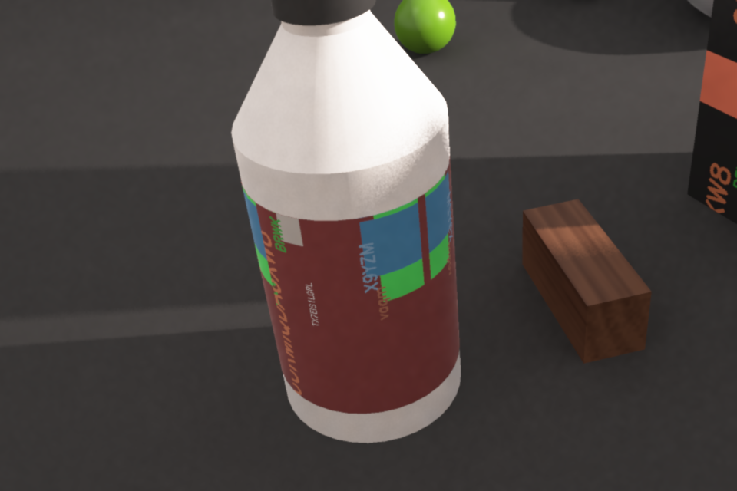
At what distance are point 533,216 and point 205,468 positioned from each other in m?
0.166

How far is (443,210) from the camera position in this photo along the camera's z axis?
0.910 feet

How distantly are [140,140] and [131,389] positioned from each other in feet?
0.695

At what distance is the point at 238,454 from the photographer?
315 millimetres

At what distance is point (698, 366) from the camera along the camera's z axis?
1.075 feet

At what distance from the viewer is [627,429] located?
1.006ft

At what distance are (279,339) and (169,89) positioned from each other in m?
0.314

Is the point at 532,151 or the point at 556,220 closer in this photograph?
the point at 556,220

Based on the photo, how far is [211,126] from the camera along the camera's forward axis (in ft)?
1.719

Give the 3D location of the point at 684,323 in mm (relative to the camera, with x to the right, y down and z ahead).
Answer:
(125, 31, 347)

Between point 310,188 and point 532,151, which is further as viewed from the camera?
point 532,151

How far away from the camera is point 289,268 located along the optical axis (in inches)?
10.81

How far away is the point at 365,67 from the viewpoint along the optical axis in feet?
0.814

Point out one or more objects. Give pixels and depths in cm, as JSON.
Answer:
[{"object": "block", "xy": [585, 281], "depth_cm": 32.9}]

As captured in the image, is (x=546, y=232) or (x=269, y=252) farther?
(x=546, y=232)

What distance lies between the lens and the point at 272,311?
0.301m

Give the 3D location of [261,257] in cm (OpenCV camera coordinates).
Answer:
(-3.5, 0.4, 28.7)

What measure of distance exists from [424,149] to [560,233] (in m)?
0.119
